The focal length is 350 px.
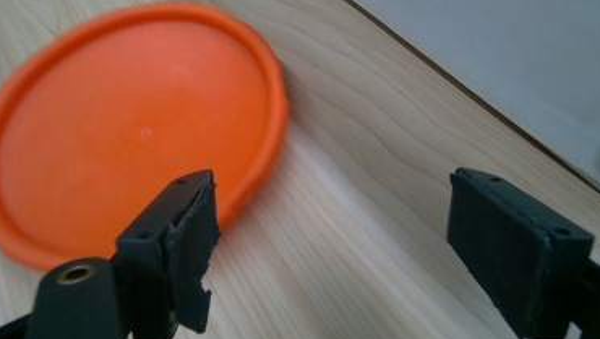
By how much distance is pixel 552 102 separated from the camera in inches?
5.48

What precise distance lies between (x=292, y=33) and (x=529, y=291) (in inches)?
7.10

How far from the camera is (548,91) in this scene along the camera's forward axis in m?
0.138

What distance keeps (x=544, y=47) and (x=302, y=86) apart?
108 millimetres

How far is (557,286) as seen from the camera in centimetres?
6.7

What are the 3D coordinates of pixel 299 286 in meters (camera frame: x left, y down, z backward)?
(0.000, 0.048, -0.144)

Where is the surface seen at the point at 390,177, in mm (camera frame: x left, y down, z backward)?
(-41, 4, -161)

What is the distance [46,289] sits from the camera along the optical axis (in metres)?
0.061

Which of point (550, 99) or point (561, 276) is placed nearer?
point (561, 276)

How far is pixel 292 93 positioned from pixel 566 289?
147mm

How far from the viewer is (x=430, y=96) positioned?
178mm

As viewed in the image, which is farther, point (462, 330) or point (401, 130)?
point (401, 130)

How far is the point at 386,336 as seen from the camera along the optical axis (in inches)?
5.21

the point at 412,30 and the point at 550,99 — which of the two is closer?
the point at 550,99

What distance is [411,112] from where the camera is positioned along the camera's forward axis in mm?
175

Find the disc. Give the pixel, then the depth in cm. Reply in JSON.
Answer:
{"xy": [124, 133], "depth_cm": 18.3}

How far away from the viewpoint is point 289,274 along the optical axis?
5.74 inches

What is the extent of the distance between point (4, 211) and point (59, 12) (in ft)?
0.490
